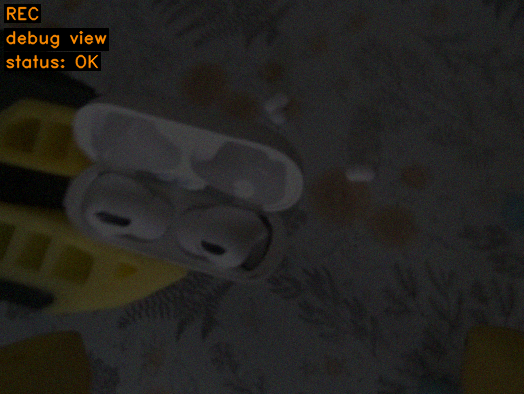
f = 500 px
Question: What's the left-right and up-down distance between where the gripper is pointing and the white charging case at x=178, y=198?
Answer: left by 24 mm; up by 9 mm

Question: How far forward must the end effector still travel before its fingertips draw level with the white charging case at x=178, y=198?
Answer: 44 mm

